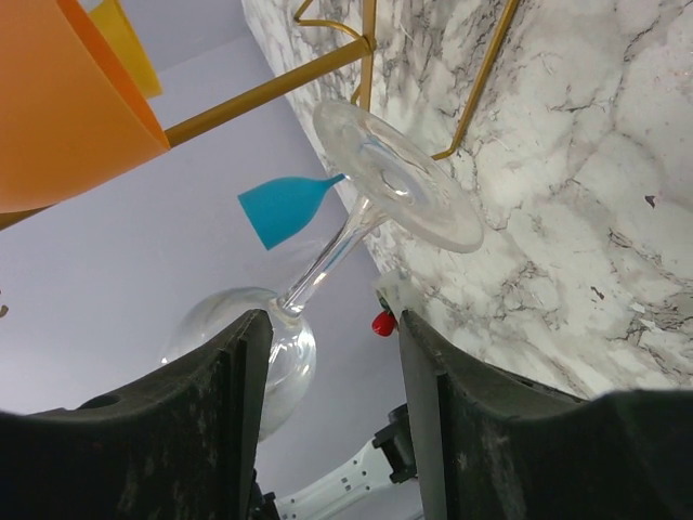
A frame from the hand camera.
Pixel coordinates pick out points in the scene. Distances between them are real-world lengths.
**Calculate the distance from the spot at (211, 265) to the spot at (63, 311).**
About 0.294 meters.

**what depth is the spot at (337, 361) at**
About 0.845 meters.

**From the camera, how far is the spot at (63, 311)?**
About 0.810 meters.

**the depth at the spot at (453, 479)?**
About 0.070 meters.

**Which is farther away in this picture, the spot at (174, 142) or the spot at (211, 265)?**
The spot at (211, 265).

